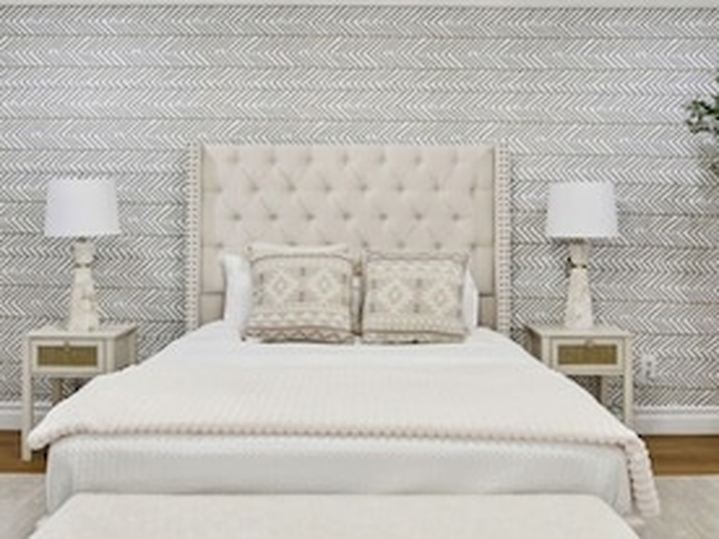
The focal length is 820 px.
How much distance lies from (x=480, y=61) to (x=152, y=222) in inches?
81.5

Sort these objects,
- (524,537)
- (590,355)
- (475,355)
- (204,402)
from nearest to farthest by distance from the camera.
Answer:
(524,537) < (204,402) < (475,355) < (590,355)

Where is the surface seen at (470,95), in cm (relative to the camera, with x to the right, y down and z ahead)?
(62, -99, 461)

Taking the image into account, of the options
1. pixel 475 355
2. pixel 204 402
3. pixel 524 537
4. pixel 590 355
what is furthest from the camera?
pixel 590 355

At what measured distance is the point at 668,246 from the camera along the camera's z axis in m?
4.68

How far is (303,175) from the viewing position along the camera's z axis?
4.52m

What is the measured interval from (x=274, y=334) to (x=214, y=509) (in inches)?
69.4

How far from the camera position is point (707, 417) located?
4756 mm

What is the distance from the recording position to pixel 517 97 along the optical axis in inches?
182

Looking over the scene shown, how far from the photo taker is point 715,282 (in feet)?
15.4

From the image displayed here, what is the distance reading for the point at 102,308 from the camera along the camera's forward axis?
15.3 feet

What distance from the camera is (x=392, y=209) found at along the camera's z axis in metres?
4.52

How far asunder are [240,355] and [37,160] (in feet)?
6.67

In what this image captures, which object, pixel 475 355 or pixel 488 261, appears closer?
pixel 475 355

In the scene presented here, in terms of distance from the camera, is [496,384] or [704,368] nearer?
[496,384]

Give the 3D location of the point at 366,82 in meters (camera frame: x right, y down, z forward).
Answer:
(0.03, -1.06, 4.59)

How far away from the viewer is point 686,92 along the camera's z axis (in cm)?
462

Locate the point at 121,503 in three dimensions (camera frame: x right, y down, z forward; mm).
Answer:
(-611, 595, 2131)

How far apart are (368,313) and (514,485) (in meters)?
1.71

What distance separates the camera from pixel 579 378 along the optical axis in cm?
462

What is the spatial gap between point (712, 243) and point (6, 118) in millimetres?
4066

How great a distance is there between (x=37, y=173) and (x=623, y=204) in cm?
332
